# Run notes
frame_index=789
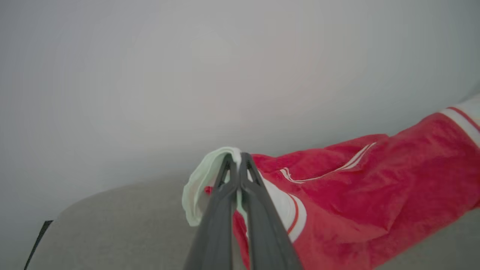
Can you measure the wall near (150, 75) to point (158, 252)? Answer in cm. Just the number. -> 25.5
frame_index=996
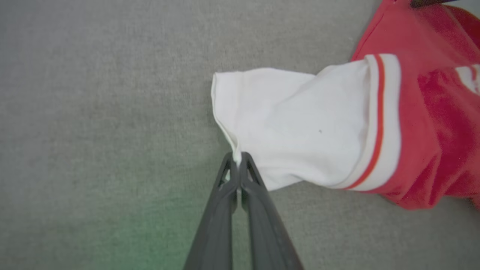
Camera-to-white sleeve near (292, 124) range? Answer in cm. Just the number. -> 11.7
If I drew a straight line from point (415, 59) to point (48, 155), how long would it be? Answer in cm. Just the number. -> 28.6
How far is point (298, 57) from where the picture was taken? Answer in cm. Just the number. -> 15.0
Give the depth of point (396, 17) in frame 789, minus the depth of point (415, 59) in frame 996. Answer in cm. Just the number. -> 11.2
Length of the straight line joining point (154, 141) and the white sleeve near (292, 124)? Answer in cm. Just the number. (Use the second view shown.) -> 8.9
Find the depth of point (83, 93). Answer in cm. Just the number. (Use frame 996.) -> 12.4
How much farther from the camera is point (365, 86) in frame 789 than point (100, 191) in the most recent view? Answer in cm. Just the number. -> 24.8
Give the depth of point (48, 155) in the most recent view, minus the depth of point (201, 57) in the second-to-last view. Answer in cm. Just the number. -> -16.7
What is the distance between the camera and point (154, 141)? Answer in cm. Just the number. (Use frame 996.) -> 11.6
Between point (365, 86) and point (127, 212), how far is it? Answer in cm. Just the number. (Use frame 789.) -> 47.6
